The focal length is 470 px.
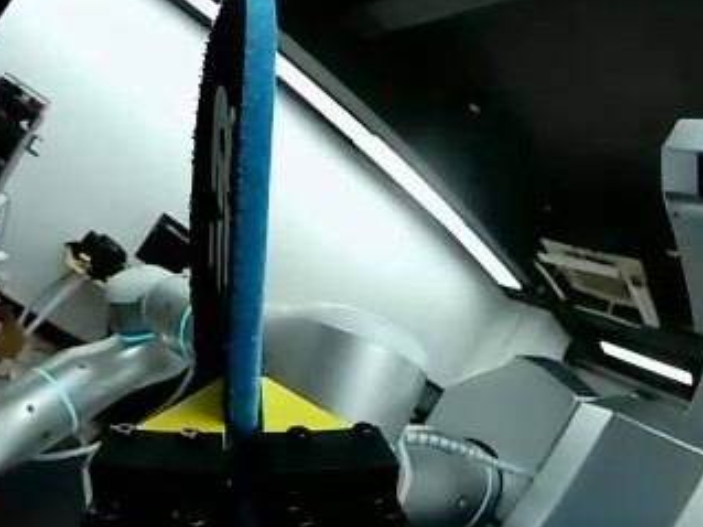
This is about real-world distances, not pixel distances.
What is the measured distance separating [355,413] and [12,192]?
115.97 inches

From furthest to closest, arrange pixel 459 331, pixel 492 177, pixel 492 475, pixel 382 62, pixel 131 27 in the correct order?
1. pixel 459 331
2. pixel 492 177
3. pixel 382 62
4. pixel 131 27
5. pixel 492 475

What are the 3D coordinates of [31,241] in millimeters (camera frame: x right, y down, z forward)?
(-2013, -92, 2464)

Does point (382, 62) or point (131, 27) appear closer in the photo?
point (131, 27)

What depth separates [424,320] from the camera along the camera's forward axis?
450.9 centimetres

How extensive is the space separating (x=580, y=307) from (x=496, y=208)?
1.26 m

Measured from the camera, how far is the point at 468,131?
375.0cm

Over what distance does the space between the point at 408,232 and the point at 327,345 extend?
3.89m

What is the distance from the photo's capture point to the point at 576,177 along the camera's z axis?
11.518ft

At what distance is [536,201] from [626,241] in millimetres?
1248

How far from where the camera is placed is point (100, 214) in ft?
8.81

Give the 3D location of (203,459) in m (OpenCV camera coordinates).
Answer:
(-0.025, 0.036, 0.076)

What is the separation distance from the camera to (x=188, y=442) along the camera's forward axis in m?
0.08

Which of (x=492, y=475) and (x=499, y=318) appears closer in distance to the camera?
(x=492, y=475)

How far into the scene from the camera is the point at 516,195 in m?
4.22

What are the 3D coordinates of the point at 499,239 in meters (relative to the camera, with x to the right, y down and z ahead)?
(1.397, -0.193, 4.238)

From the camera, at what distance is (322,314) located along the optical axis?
35.9cm

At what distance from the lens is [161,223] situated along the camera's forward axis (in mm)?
2856

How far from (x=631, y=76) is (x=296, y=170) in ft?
8.06

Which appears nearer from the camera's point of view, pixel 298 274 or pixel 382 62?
pixel 382 62

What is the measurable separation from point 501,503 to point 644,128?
2888 millimetres

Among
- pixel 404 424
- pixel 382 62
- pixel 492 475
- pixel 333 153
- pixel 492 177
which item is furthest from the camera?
pixel 492 177

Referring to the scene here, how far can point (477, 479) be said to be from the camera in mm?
437
